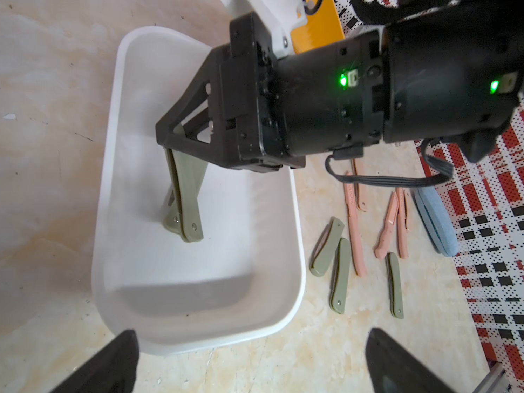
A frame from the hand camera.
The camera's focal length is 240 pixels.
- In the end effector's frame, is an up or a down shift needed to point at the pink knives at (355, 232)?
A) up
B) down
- B
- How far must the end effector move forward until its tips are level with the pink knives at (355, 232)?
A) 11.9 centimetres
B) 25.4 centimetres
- B
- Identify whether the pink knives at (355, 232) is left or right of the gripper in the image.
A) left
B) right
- B
